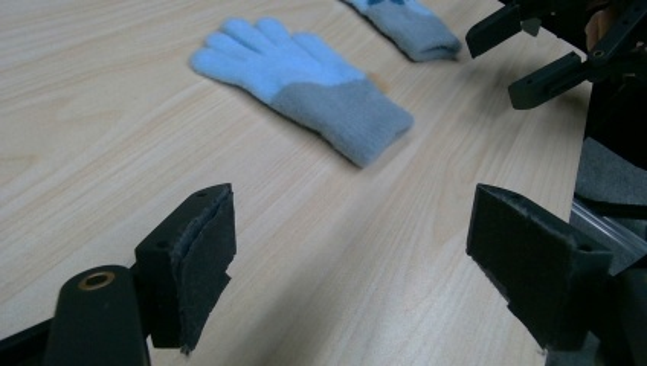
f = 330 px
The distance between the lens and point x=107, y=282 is 6.1 centimetres.
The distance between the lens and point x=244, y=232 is 14.9 centimetres.
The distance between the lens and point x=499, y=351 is 15.0 centimetres.
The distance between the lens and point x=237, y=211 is 15.4 centimetres.
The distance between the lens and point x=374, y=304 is 14.7 centimetres.
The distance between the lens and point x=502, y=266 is 8.2 centimetres.
